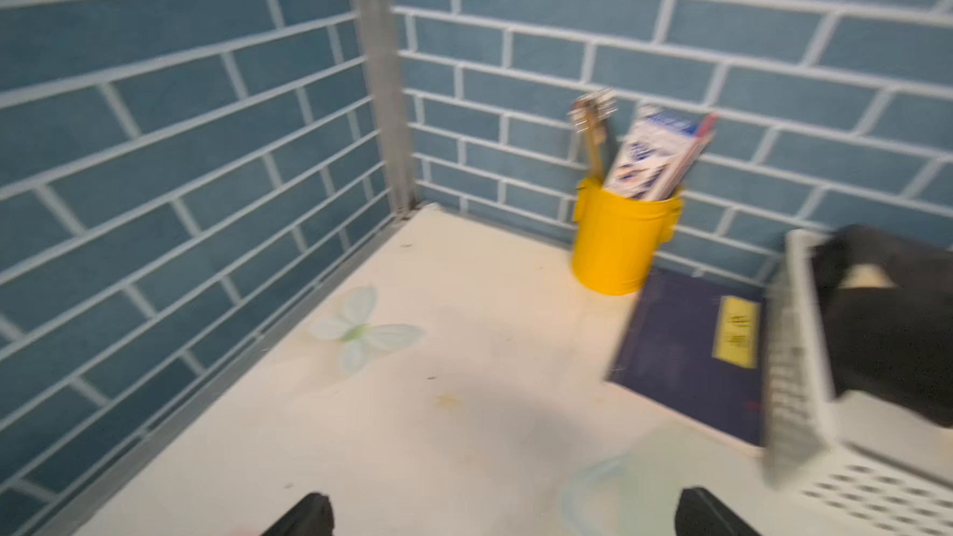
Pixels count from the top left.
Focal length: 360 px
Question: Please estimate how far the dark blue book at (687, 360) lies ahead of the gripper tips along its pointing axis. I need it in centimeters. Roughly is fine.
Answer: 23 centimeters forward.

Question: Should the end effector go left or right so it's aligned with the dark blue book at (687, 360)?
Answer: Confirmed: right.

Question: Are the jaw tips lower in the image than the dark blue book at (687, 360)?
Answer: Yes.

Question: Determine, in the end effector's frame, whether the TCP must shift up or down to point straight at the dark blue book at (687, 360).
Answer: In the gripper's own frame, the vertical direction toward the dark blue book at (687, 360) is down.

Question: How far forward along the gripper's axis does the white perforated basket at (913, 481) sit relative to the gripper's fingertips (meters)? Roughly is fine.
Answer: Around 0.08 meters to go.

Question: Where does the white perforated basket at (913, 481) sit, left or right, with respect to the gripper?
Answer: Looks like right.

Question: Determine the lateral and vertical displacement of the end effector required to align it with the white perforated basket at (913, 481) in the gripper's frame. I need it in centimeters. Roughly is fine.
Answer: The gripper should go 24 centimeters right and 11 centimeters down.

